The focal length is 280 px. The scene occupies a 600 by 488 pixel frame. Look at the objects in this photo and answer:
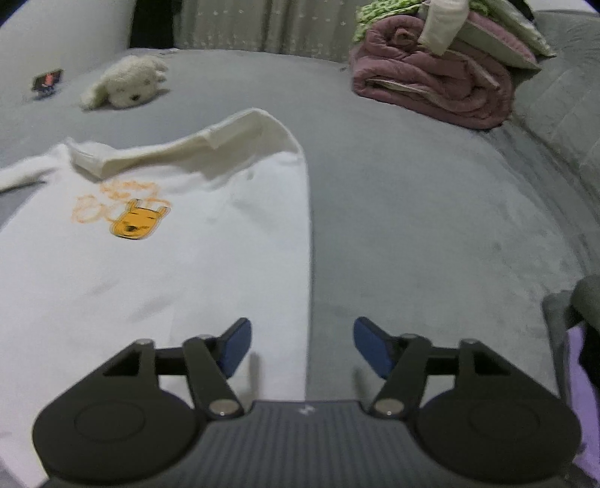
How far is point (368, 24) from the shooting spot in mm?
627

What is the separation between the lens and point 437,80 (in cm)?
64.2

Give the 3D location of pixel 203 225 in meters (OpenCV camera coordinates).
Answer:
(-0.097, -0.032, 0.251)

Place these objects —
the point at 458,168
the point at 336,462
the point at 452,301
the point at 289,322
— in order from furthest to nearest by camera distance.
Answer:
the point at 458,168 > the point at 452,301 > the point at 289,322 > the point at 336,462

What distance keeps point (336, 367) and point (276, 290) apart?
74 mm

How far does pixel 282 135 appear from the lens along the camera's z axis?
0.951ft

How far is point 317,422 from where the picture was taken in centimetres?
5.1

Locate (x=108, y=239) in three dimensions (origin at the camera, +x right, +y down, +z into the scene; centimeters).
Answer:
(-19.1, -1.9, 22.1)

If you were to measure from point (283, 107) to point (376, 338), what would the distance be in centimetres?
55.1

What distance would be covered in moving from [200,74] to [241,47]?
1669 millimetres

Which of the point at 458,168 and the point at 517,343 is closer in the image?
the point at 517,343

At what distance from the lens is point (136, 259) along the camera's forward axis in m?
0.21

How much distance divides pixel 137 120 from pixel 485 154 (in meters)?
0.77

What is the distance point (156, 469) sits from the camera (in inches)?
1.31

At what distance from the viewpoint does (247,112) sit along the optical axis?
27.6cm

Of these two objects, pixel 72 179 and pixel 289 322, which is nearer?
pixel 289 322

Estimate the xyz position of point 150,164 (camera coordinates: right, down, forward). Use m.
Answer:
(-0.198, -0.120, 0.302)

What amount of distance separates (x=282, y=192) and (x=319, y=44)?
89.08 inches

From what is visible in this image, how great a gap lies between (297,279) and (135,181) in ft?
0.78

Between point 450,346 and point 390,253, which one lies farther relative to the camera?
point 390,253

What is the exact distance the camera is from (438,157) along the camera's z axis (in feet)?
1.54

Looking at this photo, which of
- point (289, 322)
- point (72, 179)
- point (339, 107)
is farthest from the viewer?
point (339, 107)

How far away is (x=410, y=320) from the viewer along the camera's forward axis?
0.716 ft
